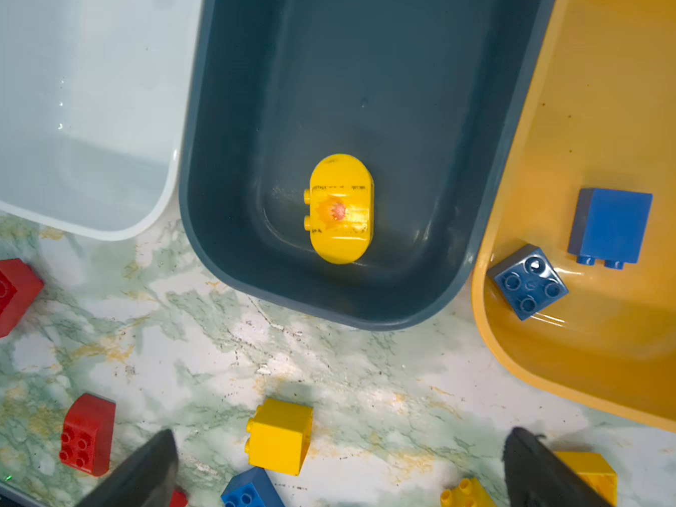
the rounded yellow lego @ (340,183), width
About 3.9 cm.
depth of the blue brick @ (250,497)
About 25.8 cm.
What's the depth to the rounded yellow lego @ (340,183)?
About 20.6 cm.
